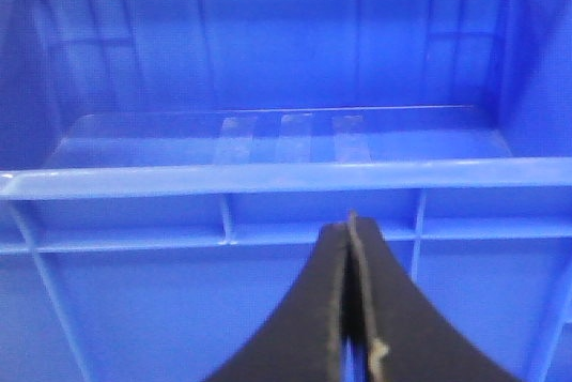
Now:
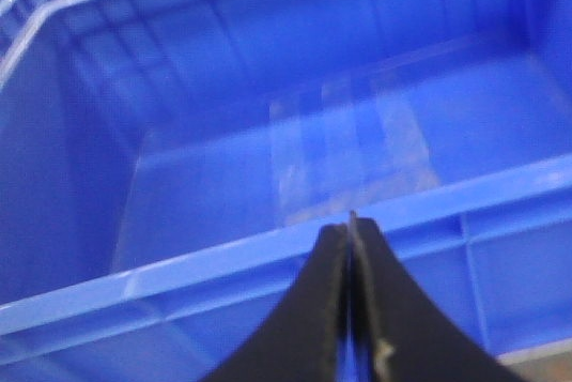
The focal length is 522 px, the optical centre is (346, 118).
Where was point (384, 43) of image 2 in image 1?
[358, 84]
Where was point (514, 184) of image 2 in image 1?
[485, 172]
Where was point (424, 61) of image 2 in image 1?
[394, 112]
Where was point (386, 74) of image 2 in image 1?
[353, 115]
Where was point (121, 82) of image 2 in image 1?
[75, 50]
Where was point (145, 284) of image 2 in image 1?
[29, 187]
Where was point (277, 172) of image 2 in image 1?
hidden
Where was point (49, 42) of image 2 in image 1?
out of view
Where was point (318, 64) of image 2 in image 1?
[286, 88]
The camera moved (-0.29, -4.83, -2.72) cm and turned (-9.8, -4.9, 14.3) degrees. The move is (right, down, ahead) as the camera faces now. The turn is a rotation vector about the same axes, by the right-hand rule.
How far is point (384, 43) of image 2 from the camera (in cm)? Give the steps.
In image 1: (358, 84)
Lens distortion: small
With the camera's turn undone = (358, 84) rotated by (9.8, 4.9, -14.3) degrees = (383, -15)
Disparity in y = -15 - 43 = -58 px
Pixels from centre = -15 - 118 = -133 px
Depth = (focal length * move down - pixels from centre * move ahead) / disparity = (522 * (-4.83) - (-133) * (-2.72)) / (-58) = (-2521.26 - 361.76) / (-58) = -2883.02 / (-58) = 49.7 cm
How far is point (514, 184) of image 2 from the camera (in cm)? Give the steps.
In image 1: (485, 172)
Lens distortion: small
With the camera's turn undone = (485, 172) rotated by (9.8, 4.9, -14.3) degrees = (532, 41)
Disparity in y = 41 - 184 = -143 px
Pixels from centre = 41 - 118 = -77 px
Depth = (focal length * move down - pixels from centre * move ahead) / disparity = (522 * (-4.83) - (-77) * (-2.72)) / (-143) = (-2521.26 - 209.44) / (-143) = -2730.7 / (-143) = 19.1 cm
